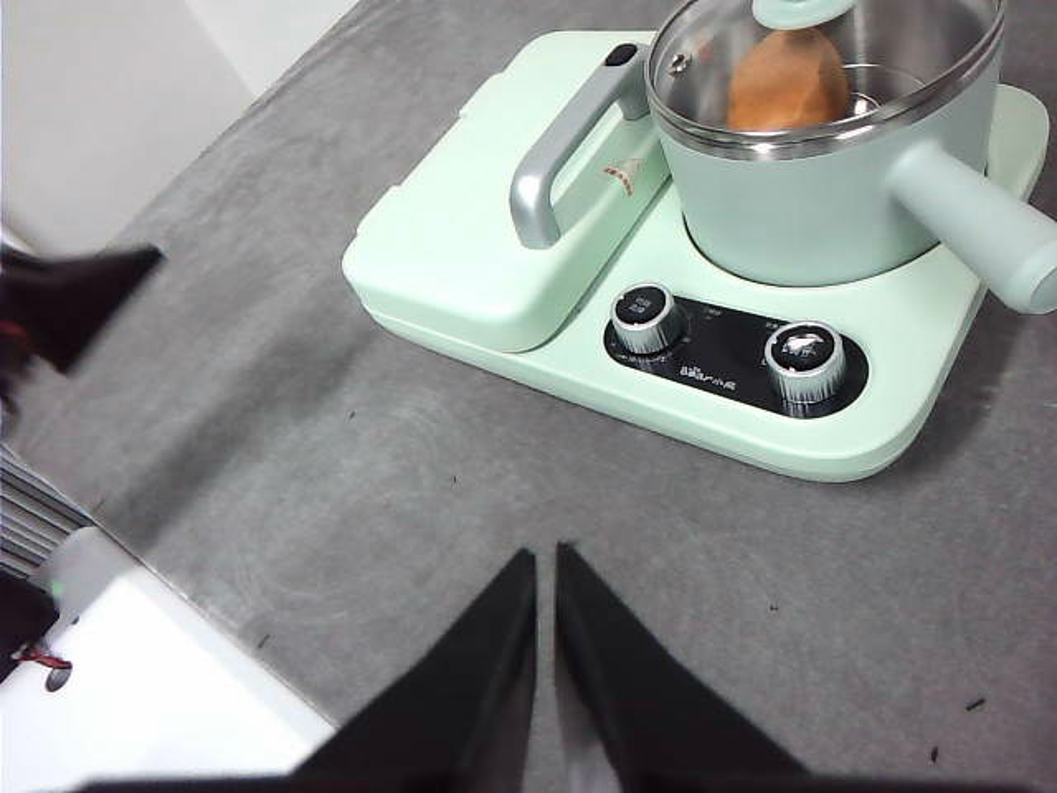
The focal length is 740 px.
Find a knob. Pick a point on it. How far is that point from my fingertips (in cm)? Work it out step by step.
Where the fingertips would meet: pixel (547, 573), depth ≈ 12.3 cm
Knob: pixel (805, 359), depth ≈ 33.1 cm
Forward = object depth - fingertip depth = 33.1 - 12.3 = 20.8 cm
Right of the fingertips ≈ 11.6 cm
Down from the fingertips ≈ -4.5 cm
Total distance = sqrt(forward^2 + right^2 + down^2) = sqrt(20.8^2 + 11.6^2 + (-4.5)^2) = 24.2 cm
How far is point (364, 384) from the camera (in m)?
0.54
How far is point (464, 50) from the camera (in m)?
0.78
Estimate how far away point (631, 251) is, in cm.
43.1
